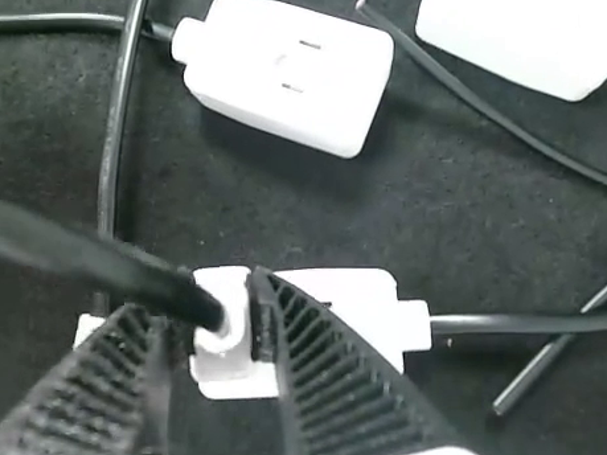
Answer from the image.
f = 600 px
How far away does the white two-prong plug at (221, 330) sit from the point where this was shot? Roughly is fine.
116 mm.
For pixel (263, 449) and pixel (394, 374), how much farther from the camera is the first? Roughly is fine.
60 mm.
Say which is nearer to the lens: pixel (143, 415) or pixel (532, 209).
Pixel (143, 415).
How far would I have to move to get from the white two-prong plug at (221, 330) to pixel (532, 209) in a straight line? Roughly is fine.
93 mm.
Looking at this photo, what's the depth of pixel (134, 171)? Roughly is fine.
167 mm.
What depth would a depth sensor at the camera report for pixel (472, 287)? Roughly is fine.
162 mm.
